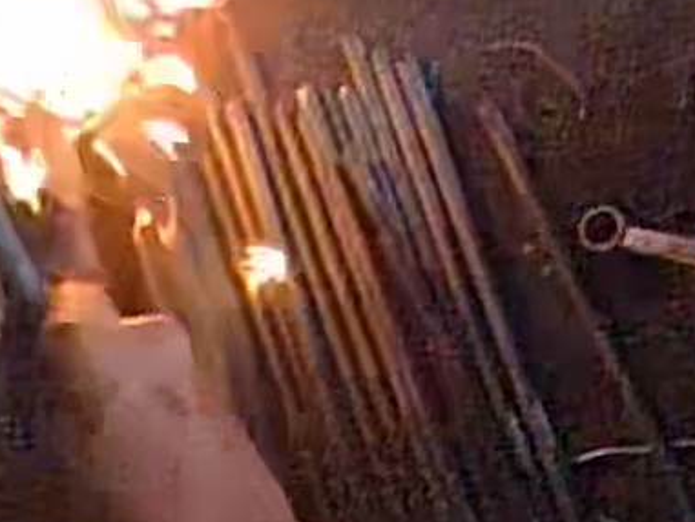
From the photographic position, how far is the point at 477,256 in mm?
718

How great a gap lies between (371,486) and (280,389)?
7.1cm

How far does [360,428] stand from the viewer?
0.702m

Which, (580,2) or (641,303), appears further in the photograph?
(580,2)

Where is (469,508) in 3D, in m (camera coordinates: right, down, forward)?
(0.063, 0.129, 0.679)

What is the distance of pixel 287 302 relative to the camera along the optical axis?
28.10 inches

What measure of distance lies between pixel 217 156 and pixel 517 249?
169mm

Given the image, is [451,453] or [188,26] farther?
[188,26]

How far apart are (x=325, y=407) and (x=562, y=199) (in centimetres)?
17.2

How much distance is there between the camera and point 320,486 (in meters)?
0.704

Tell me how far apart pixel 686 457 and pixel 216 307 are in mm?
260

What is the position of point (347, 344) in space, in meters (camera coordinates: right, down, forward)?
(0.000, 0.044, 0.708)

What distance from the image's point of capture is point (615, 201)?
71.0 centimetres

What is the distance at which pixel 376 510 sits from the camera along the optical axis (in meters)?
0.695

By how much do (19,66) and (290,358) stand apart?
20.1cm

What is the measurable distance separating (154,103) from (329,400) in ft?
0.578

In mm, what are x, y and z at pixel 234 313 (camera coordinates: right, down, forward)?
(-59, 28, 716)

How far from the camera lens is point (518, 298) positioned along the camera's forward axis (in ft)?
2.325

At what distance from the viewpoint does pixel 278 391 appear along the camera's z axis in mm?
711

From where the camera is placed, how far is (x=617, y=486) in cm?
66.8
